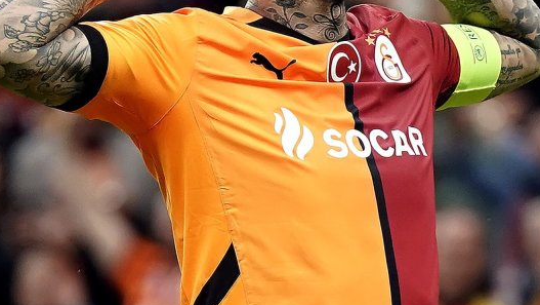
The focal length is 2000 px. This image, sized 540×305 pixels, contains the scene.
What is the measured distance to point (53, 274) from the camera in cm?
1225

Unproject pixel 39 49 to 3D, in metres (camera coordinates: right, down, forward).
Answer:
(-0.63, -0.28, 5.43)

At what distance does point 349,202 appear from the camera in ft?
18.2

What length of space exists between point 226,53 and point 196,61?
10 cm

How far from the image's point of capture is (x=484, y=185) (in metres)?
11.9

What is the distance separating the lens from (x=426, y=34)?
614 cm

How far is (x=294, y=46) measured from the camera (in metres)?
5.78

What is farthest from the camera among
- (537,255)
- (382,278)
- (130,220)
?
(130,220)

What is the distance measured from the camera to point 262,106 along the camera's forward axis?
562cm

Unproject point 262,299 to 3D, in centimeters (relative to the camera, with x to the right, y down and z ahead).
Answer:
(-2, 40, 542)

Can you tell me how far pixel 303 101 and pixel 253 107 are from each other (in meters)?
0.16

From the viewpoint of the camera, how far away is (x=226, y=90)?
5.62m

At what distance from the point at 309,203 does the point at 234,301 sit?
1.11 ft

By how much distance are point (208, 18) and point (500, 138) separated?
6.58m

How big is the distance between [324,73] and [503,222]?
6.23 m

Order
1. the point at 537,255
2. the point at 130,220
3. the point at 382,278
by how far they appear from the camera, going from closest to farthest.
the point at 382,278, the point at 537,255, the point at 130,220

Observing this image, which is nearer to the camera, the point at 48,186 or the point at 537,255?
the point at 537,255

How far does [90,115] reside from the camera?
5.71 m

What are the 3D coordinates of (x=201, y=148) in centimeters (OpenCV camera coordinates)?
(-19, -1, 556)

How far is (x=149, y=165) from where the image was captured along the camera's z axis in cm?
586

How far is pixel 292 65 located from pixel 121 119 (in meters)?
0.51

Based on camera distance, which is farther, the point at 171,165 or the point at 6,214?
the point at 6,214
